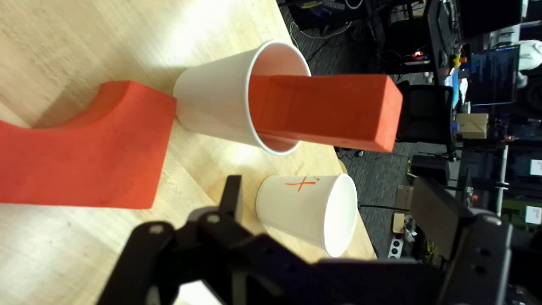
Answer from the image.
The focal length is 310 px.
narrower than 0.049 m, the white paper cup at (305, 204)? no
